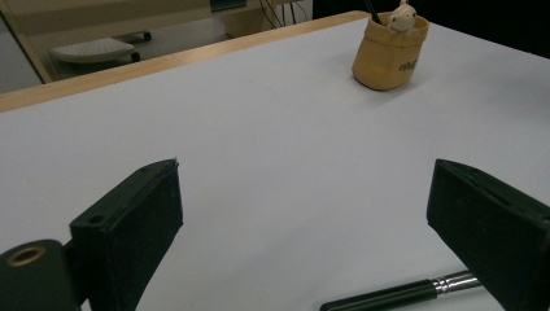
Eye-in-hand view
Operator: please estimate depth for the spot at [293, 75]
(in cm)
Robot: roughly 39.7 cm
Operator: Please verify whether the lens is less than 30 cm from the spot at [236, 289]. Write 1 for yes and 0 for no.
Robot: 1
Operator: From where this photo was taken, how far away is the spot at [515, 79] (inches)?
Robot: roughly 15.9 in
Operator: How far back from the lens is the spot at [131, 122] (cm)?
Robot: roughly 31.0 cm
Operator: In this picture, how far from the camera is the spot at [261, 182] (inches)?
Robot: roughly 9.8 in
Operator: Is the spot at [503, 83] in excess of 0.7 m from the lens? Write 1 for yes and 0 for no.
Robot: 0
